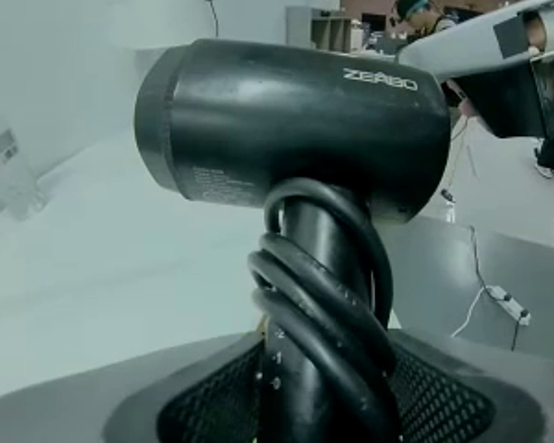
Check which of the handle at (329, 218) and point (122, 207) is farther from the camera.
point (122, 207)

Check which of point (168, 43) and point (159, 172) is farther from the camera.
point (168, 43)

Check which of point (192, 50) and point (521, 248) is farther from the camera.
point (521, 248)

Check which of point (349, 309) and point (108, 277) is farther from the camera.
point (108, 277)

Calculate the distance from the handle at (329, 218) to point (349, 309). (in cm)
3.5

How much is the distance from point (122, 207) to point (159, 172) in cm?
35.4

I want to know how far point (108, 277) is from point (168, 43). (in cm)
48.3

